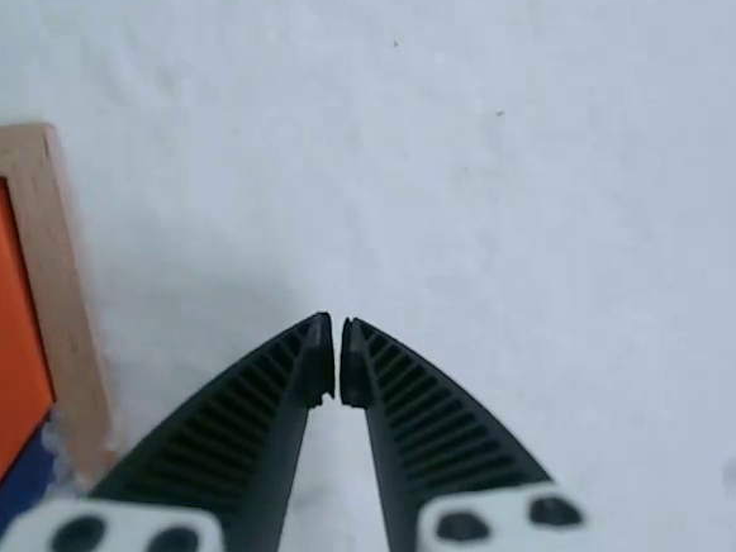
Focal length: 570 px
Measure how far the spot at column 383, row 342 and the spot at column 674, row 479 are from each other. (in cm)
9.5 centimetres
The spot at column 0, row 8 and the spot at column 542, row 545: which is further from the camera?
the spot at column 0, row 8
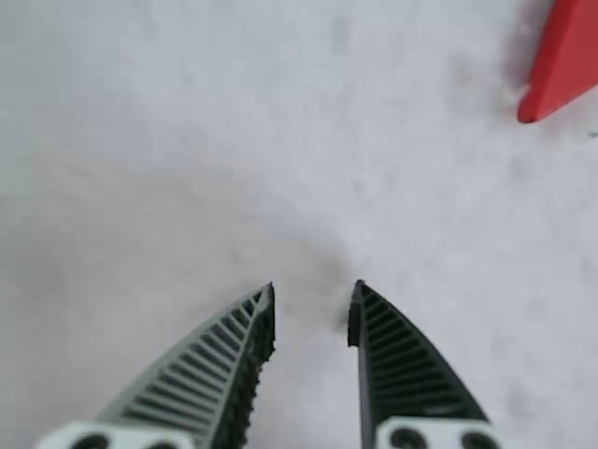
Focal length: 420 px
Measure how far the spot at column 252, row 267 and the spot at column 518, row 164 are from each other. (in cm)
7.7 centimetres
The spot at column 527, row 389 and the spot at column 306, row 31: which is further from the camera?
the spot at column 527, row 389
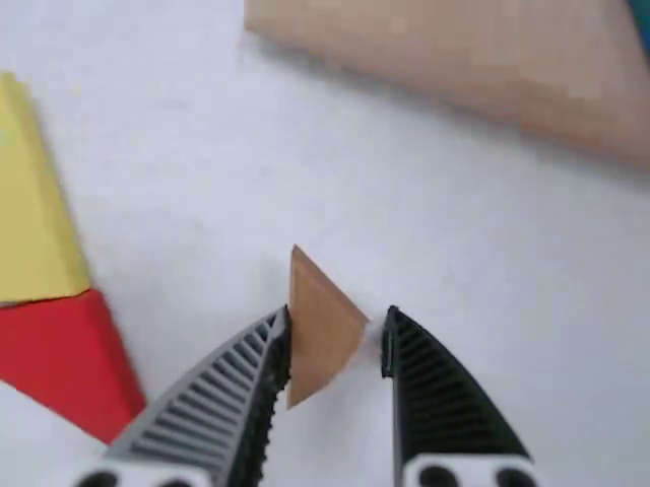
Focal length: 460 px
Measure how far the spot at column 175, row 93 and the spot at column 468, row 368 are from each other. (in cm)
12.1 centimetres
